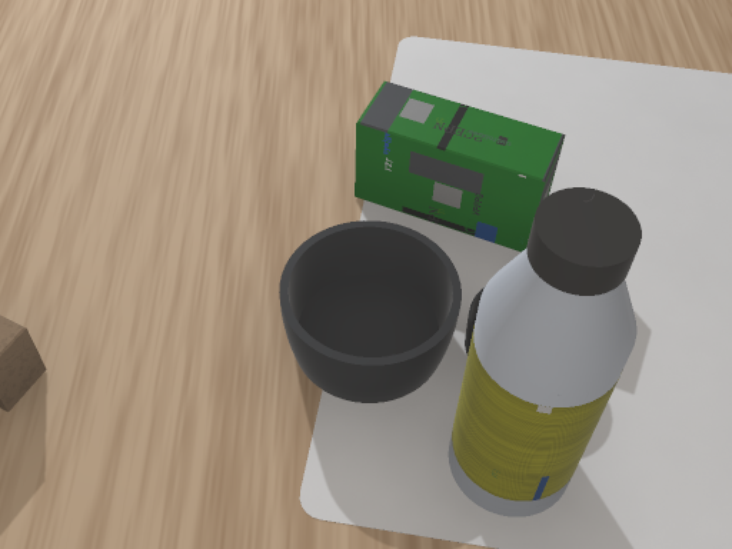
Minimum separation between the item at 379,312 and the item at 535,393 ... 19 millimetres
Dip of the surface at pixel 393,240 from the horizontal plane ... 88°
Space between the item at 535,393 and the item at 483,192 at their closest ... 85 millimetres
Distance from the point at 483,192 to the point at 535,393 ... 154 millimetres
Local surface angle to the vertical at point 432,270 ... 4°
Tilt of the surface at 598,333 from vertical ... 23°
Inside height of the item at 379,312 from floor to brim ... 30 millimetres
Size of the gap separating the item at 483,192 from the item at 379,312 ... 38 millimetres
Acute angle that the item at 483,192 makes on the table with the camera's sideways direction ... 23°
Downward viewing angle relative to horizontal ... 51°
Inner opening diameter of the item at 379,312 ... 69 millimetres
